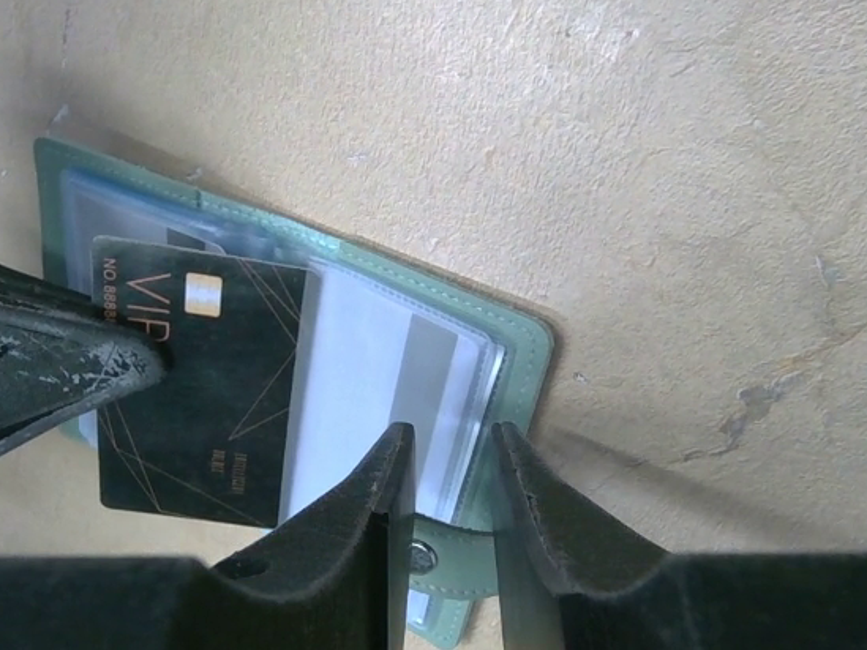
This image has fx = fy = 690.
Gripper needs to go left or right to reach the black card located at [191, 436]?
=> left
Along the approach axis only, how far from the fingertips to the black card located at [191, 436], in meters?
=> 0.020 m
